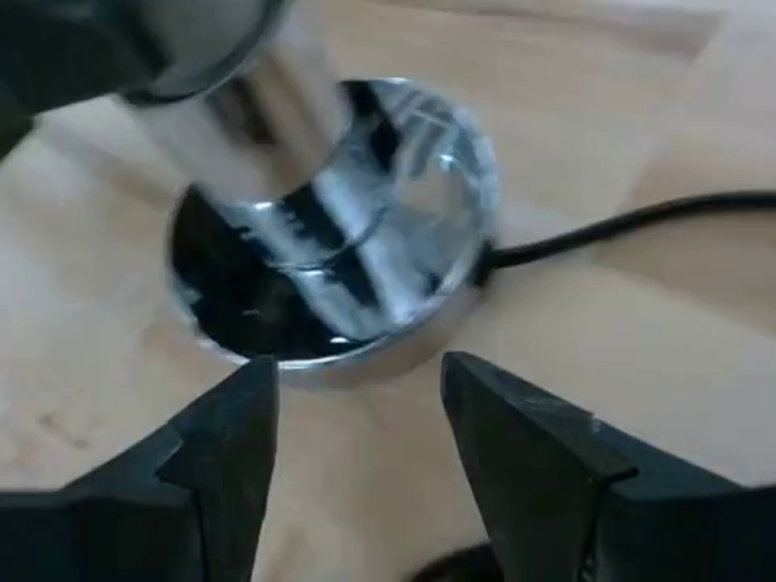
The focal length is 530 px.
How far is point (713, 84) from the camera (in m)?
0.142
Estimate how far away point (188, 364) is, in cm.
16.5
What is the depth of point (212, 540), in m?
0.063
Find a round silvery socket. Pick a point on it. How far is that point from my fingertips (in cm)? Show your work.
Where the fingertips would meet: at (375, 380), depth ≈ 10.9 cm
Round silvery socket: at (382, 293), depth ≈ 13.4 cm
Ahead = object depth − fingertip depth = 13.4 − 10.9 = 2.5 cm
Right of the fingertips ≈ 0.4 cm
Down from the fingertips ≈ -1.8 cm
Straight-line distance = √(ahead² + right² + down²) = √(2.5² + 0.4² + (-1.8)²) = 3.1 cm
